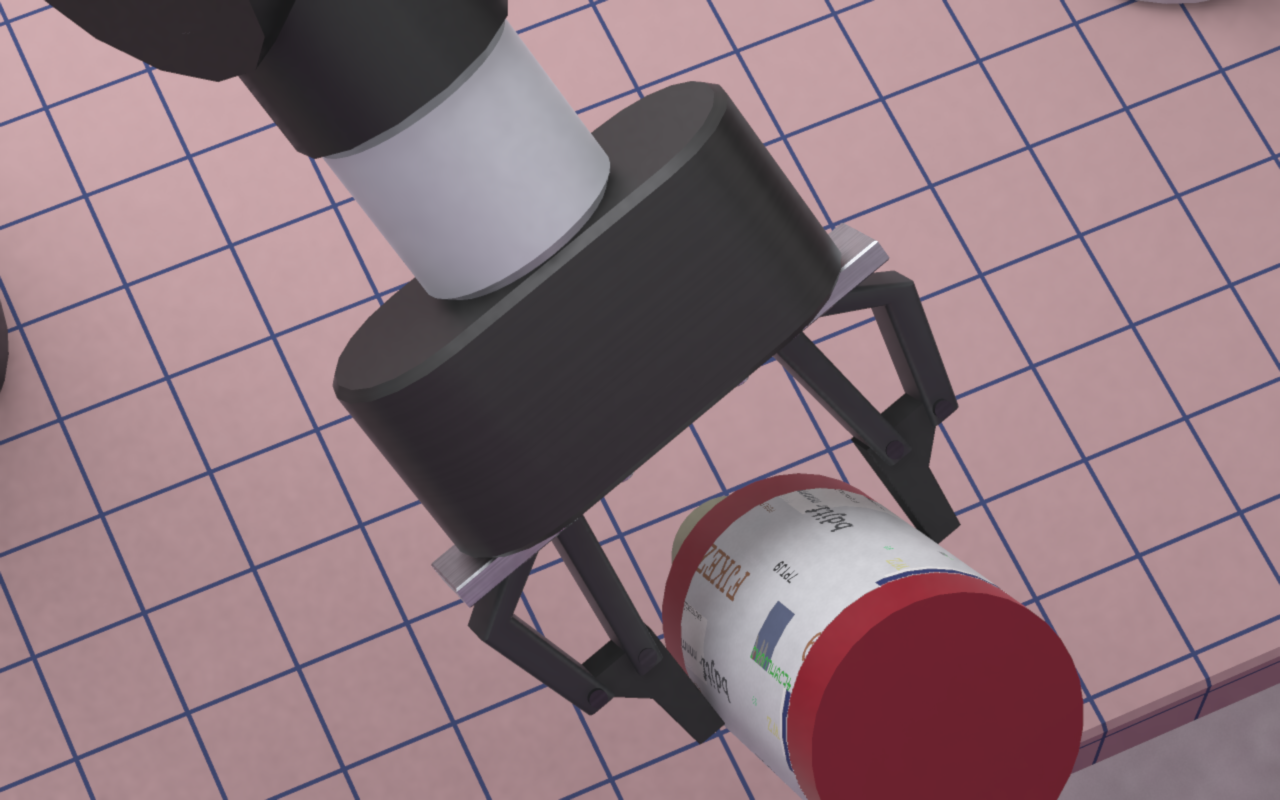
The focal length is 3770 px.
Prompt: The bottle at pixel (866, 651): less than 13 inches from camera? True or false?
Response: false

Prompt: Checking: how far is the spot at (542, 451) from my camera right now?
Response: It's 32.9 inches away.

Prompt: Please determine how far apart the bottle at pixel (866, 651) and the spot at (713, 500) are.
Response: They're about 5.6 inches apart.

